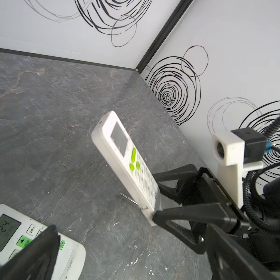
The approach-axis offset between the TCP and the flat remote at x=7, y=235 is 74 mm.
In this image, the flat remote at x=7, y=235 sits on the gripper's left.
